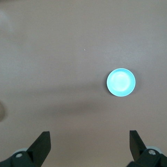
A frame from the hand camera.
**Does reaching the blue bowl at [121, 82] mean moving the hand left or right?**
right

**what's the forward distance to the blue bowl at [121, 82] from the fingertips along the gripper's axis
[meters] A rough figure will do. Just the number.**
0.43

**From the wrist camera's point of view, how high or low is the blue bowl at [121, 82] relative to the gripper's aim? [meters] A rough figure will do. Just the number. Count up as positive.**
0.02

